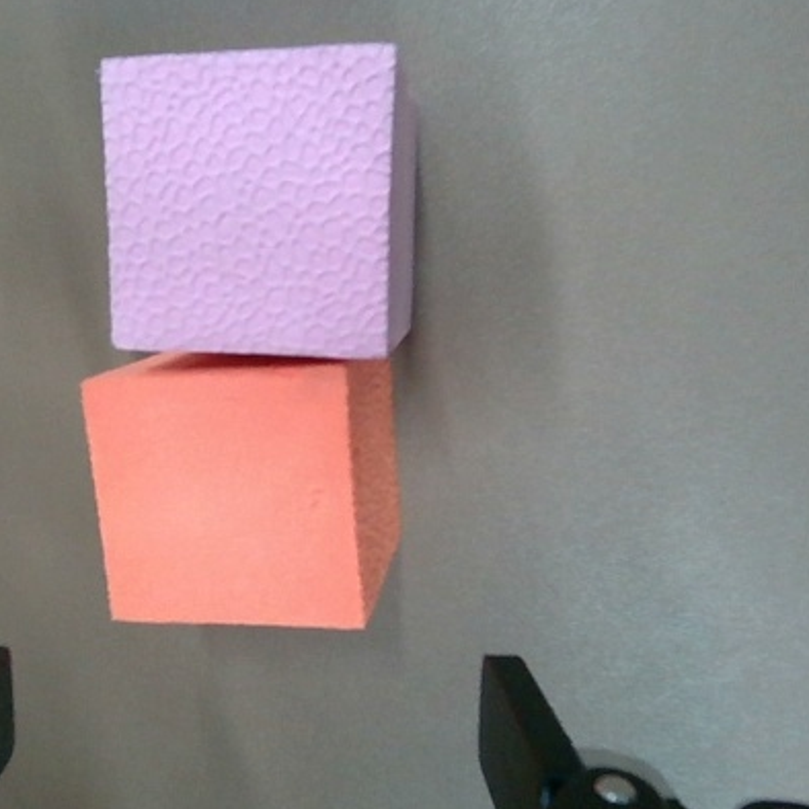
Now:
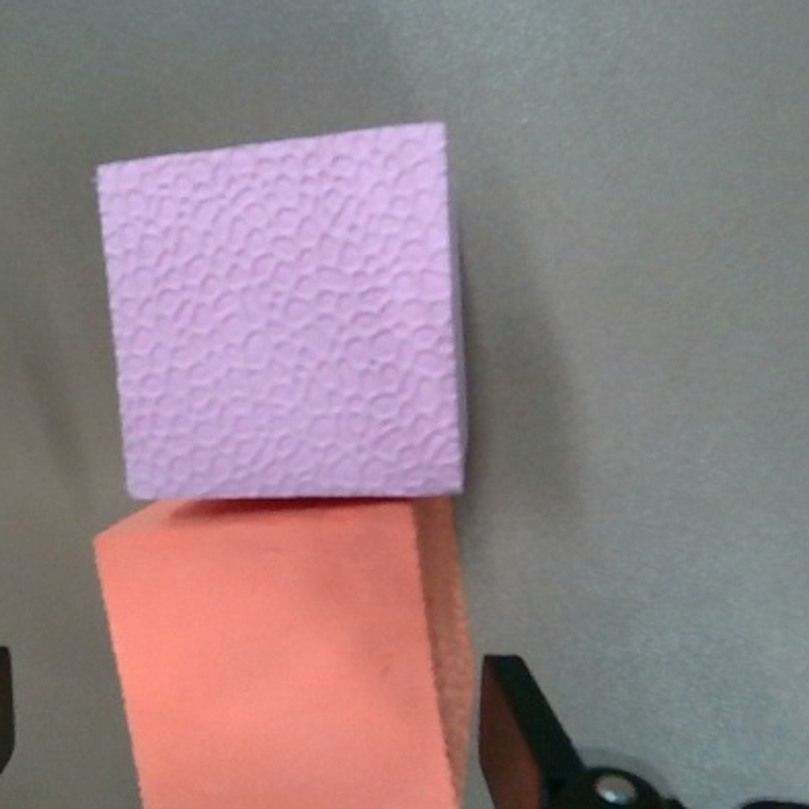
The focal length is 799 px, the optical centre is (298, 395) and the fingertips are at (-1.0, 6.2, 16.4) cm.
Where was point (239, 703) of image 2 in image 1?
[193, 525]
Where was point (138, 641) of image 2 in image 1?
[113, 470]
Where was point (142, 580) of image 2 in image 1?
[120, 418]
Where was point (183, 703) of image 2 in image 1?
[147, 523]
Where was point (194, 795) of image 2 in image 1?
[152, 600]
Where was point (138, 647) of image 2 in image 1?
[113, 475]
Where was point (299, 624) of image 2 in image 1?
[247, 461]
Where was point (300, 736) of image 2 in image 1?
[242, 554]
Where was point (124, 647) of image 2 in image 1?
[101, 475]
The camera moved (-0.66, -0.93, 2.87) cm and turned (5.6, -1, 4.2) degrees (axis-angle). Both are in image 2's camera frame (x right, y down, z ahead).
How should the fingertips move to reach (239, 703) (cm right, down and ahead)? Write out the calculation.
In image 1: (193, 525)
Lens distortion: small
Corrected for the turn = (193, 525) rotated by (-5.6, 1, -4.2) degrees = (218, 613)
Parallax in y = 613 − 703 = -90 px
Pixels from centre = 613 − 395 = 218 px
Depth = (focal length × move down − pixels from centre × move ahead) / parallax = (799 × (-0.93) − 218 × 2.87) / (-90) = (-743.07 − 625.66) / (-90) = -1368.73 / (-90) = 15.2 cm
Right of the camera = (x − centre x) × depth / focal length = (239 − 298) × 15.2 / 799 = -1.1 cm
Down from the camera = (y − centre y) × depth / focal length = (703 − 395) × 15.2 / 799 = 5.9 cm
Offset = (right, down, depth) − fingertips = (-1.1, 5.9, 15.2) − (-1.0, 6.2, 16.4) = (-0.1, -0.3, -1.2) cm
Is that point where the fingertips would close? yes
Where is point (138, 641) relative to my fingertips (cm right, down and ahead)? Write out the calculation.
In image 1: (113, 470)
Lens distortion: small
Corrected for the turn = (113, 470) rotated by (-5.6, 1, -4.2) degrees = (134, 562)
Parallax in y = 562 − 641 = -79 px
Pixels from centre = 562 − 395 = 167 px
Depth = (focal length × move down − pixels from centre × move ahead) / parallax = (799 × (-0.93) − 167 × 2.87) / (-79) = (-743.07 − 479.29) / (-79) = -1222.36 / (-79) = 15.5 cm
Right of the camera = (x − centre x) × depth / focal length = (138 − 298) × 15.5 / 799 = -3.1 cm
Down from the camera = (y − centre y) × depth / focal length = (641 − 395) × 15.5 / 799 = 4.8 cm
Offset = (right, down, depth) − fingertips = (-3.1, 4.8, 15.5) − (-1.0, 6.2, 16.4) = (-2.1, -1.4, -0.9) cm
Is that point where the fingertips would close? maybe
